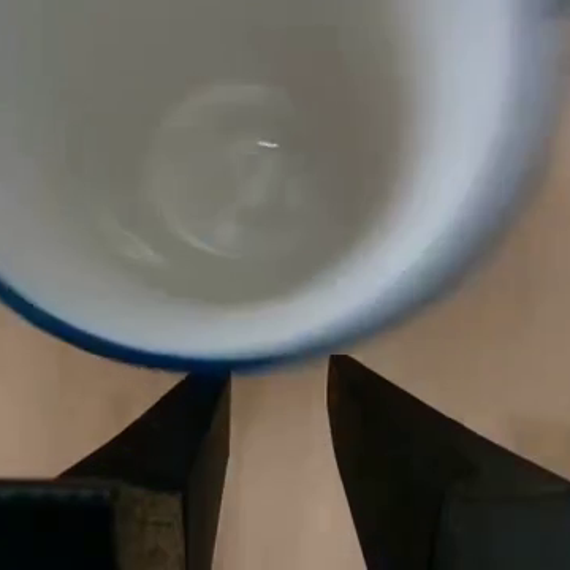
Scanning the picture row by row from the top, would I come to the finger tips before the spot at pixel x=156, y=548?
yes
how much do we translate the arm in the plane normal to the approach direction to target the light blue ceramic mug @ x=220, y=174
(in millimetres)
left: 16 millimeters / up: 34 millimeters
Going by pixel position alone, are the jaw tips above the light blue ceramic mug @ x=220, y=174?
no
